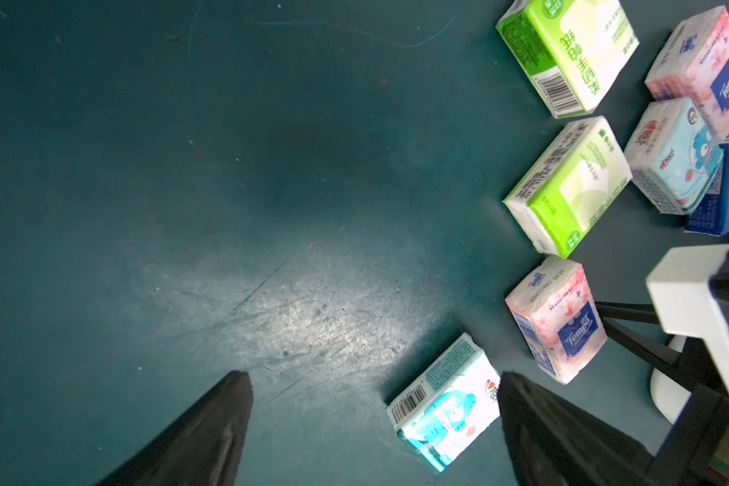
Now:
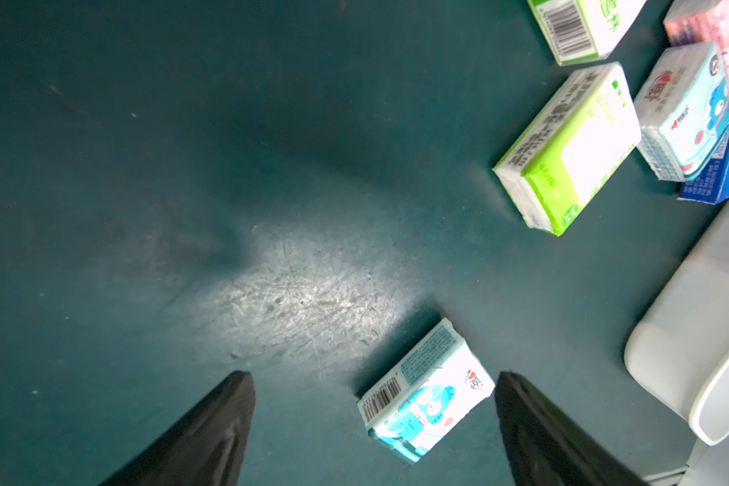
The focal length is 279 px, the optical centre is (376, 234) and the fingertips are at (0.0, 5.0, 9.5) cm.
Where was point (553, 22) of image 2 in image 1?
[546, 87]
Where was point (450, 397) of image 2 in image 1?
[471, 405]
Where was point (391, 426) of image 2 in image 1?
[418, 428]
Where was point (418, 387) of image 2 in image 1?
[442, 392]
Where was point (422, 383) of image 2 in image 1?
[445, 389]
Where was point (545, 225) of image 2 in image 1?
[552, 249]
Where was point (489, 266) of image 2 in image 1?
[504, 286]
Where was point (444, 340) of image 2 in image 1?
[465, 351]
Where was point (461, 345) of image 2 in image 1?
[480, 355]
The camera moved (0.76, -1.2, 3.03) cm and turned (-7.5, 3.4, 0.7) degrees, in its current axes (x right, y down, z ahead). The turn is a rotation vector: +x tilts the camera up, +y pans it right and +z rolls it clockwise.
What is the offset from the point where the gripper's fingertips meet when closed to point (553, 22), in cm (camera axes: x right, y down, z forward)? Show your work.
Match in image 1: (546, 87)
Lens distortion: small
Corrected for the turn = (546, 87) rotated by (7.5, -3.4, -0.7) degrees = (535, 41)
Disparity in y = 41 − 22 = 19 px
Pixels from centre = 41 − 234 = -193 px
Depth = (focal length × move down − pixels from centre × move ahead) ÷ disparity = (279 × (-1.2) − (-193) × 3.03) ÷ 19 = (-334.8 − (-584.79)) ÷ 19 = 249.99 ÷ 19 = 13.2 cm
Right of the camera ≈ 8.4 cm
Down from the camera ≈ -9.4 cm
From the fingertips = (right, down, depth) − fingertips = (8.4, -9.4, 13.2) − (0.0, 5.0, 9.5) = (8.4, -14.4, 3.7) cm
Would the fingertips close on that exact spot? no
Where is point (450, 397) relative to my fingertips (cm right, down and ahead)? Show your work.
Match in image 1: (471, 405)
Lens distortion: small
Corrected for the turn = (471, 405) rotated by (7.5, -3.4, -0.7) degrees = (449, 355)
Disparity in y = 355 − 397 = -42 px
Pixels from centre = 355 − 234 = 121 px
Depth = (focal length × move down − pixels from centre × move ahead) ÷ disparity = (279 × (-1.2) − 121 × 3.03) ÷ (-42) = (-334.8 − 366.63) ÷ (-42) = -701.43 ÷ (-42) = 16.7 cm
Right of the camera ≈ 4.4 cm
Down from the camera ≈ 9.2 cm
From the fingertips = (right, down, depth) − fingertips = (4.4, 9.2, 16.7) − (0.0, 5.0, 9.5) = (4.4, 4.2, 7.2) cm
Would the fingertips close on that exact spot? no
